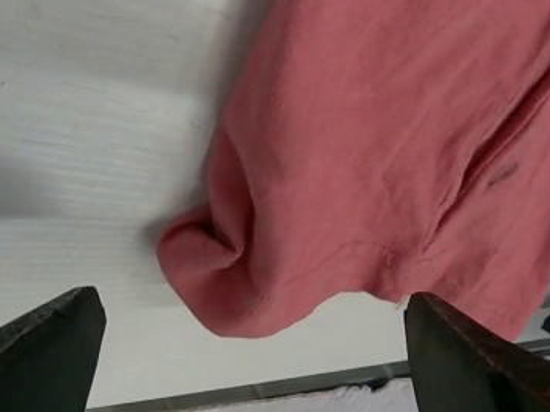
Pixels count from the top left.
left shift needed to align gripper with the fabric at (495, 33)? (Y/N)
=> N.
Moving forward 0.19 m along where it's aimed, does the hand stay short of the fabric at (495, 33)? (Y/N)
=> N.
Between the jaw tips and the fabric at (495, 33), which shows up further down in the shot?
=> The jaw tips.
